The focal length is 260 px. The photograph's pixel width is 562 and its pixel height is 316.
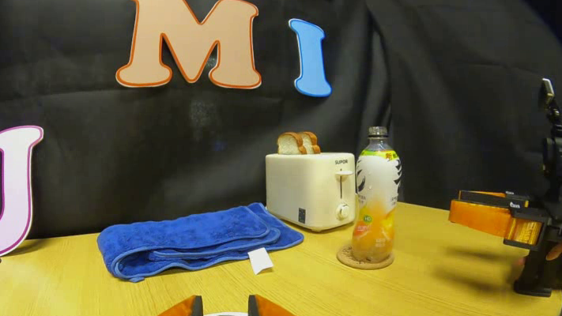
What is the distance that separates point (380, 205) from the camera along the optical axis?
352mm

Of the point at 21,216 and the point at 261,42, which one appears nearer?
the point at 21,216

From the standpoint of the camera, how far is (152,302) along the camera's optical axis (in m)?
0.246

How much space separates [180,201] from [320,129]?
599mm

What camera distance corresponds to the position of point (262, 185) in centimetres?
82.3

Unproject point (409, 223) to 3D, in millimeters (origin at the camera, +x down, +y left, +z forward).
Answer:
(190, -370, 626)

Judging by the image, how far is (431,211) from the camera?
0.731 meters

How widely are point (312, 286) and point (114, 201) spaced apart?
531 mm

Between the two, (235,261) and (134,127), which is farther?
(134,127)

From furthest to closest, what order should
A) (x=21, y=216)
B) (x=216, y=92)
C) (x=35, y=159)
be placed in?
1. (x=216, y=92)
2. (x=35, y=159)
3. (x=21, y=216)

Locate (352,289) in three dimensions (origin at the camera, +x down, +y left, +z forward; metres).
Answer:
(0.205, -0.111, 0.306)

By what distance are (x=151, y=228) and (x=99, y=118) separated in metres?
0.346

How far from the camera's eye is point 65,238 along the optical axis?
415 mm

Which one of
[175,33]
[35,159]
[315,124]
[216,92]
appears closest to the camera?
[35,159]

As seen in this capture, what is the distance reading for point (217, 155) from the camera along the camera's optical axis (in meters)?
0.720

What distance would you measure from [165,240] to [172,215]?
0.274 m

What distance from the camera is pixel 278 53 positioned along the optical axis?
84.2 cm

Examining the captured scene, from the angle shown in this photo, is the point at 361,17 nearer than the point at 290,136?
No

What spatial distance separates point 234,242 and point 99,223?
38.0 cm

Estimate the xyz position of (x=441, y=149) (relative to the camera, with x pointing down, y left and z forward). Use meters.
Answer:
(-0.068, -0.764, 1.025)

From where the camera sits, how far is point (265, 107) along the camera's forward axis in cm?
81.3

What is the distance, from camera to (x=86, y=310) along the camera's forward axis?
7.53 inches

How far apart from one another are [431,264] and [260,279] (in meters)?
0.309
